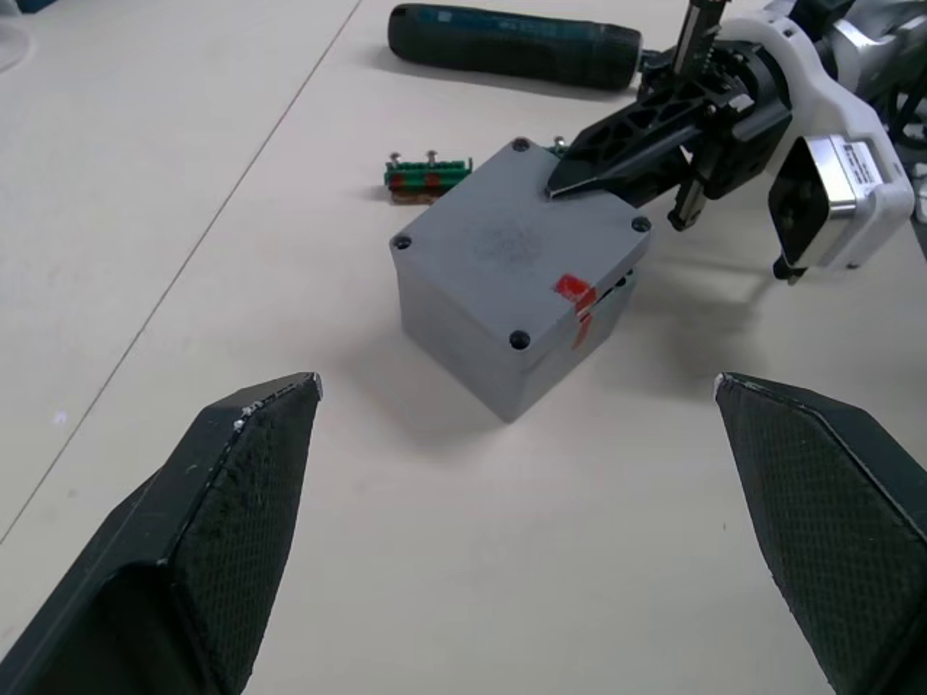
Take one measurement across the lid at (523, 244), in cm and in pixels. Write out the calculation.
True span ≈ 7.2 cm
Edge pixels: (451, 190), (595, 298)
Span in pixels = √((595 − 451)² + (298 − 190)²) = 180 px
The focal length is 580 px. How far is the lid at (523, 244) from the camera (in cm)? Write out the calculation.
Depth = focal length × true span / span in pixels = 580 × 7.2 / 180 = 23.2 cm
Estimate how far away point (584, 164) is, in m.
0.227
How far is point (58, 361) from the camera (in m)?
0.248
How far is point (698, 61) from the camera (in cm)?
22.0
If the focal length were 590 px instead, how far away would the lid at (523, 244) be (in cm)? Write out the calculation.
Depth = focal length × true span / span in pixels = 590 × 7.2 / 180 = 23.6 cm
